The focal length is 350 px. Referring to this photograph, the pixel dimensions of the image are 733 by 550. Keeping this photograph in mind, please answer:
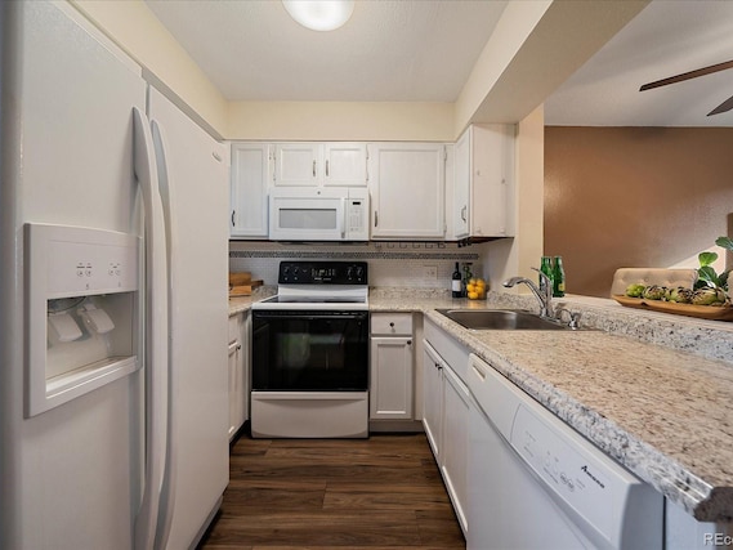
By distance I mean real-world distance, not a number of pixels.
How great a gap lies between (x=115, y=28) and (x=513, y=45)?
5.79ft

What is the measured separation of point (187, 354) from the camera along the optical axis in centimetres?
116

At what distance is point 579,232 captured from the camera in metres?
3.35

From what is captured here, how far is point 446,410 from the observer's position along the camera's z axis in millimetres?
1647

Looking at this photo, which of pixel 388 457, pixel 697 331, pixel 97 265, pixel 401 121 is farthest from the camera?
pixel 401 121

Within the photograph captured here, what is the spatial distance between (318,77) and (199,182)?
155 centimetres

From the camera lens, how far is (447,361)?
5.35ft

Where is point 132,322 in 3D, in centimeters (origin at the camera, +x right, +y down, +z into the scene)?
(-56, 11, 84)

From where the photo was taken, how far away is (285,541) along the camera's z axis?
4.75 feet

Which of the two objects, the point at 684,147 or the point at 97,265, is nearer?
the point at 97,265

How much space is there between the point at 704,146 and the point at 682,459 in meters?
4.42

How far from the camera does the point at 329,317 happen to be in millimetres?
2261

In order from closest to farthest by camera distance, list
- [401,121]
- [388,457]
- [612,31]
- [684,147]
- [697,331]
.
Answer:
[697,331], [612,31], [388,457], [401,121], [684,147]

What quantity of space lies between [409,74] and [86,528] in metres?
2.58

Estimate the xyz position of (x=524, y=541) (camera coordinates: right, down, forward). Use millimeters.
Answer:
(326, 547, 706)

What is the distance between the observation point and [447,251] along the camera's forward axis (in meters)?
2.93

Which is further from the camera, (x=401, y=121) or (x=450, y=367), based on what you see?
(x=401, y=121)

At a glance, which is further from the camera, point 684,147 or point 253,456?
point 684,147

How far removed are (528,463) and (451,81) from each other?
7.99 feet

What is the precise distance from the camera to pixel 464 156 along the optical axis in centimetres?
244

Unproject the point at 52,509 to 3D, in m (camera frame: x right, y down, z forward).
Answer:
(-0.57, 0.43, 0.65)

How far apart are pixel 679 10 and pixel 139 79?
8.32ft

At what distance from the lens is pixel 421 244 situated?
2.92 metres
